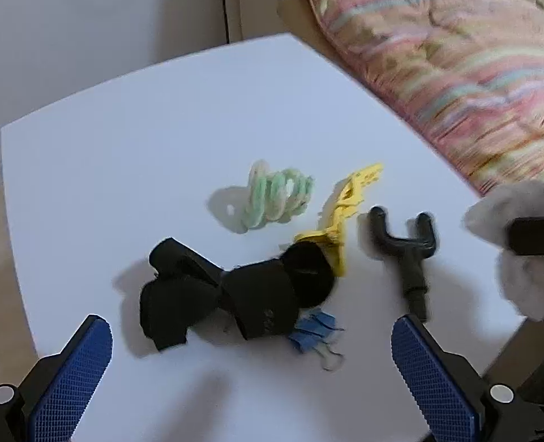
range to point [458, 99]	45.8 cm.
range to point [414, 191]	26.1 cm.
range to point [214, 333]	18.4 cm.
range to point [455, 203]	26.0 cm.
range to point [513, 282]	13.9 cm.
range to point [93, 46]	70.5 cm.
